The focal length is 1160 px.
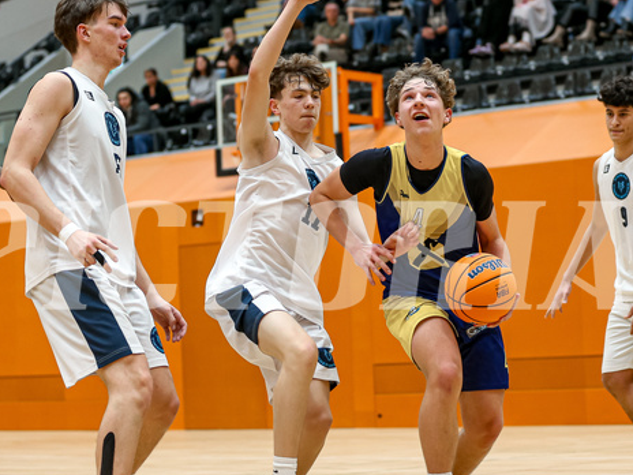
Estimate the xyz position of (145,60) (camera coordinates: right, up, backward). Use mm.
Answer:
(-2633, 2717, -18012)

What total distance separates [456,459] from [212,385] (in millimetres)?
9270

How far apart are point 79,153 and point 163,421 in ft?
3.12

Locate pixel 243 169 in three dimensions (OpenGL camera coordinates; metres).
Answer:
(-0.29, 0.27, -4.61)

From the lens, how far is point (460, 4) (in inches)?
586

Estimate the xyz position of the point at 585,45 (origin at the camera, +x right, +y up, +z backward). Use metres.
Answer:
(2.98, 2.12, -12.86)

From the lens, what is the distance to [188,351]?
1365 centimetres

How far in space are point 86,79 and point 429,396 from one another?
160cm

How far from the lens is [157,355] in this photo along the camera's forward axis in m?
3.86

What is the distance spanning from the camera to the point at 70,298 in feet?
11.7

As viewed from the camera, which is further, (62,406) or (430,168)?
(62,406)

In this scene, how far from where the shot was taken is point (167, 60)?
1835 cm

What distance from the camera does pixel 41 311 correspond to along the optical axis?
12.0ft

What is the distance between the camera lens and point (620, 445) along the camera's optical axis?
8784 mm

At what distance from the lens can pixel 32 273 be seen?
3.69 meters

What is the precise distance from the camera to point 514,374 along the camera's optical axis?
11685 mm

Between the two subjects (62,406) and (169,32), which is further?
(169,32)

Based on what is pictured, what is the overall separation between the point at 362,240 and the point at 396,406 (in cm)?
811

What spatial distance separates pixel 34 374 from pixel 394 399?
199 inches

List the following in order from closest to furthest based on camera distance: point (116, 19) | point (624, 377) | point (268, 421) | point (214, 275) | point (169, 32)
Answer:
point (116, 19) → point (214, 275) → point (624, 377) → point (268, 421) → point (169, 32)

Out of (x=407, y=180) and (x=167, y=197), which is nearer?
(x=407, y=180)

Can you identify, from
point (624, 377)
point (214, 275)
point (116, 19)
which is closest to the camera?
point (116, 19)

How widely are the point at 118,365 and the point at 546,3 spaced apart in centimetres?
1104
